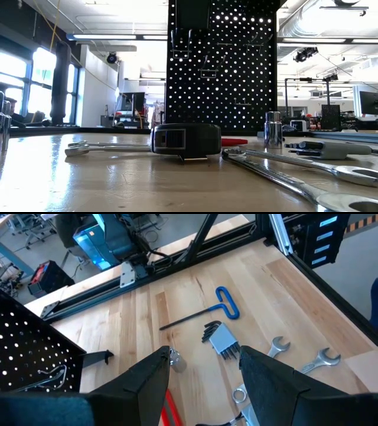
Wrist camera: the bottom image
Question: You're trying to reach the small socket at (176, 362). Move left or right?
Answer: Left!

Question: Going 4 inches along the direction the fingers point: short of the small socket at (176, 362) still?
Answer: Yes

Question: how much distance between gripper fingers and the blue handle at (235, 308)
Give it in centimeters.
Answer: My estimate: 31.5 centimeters.

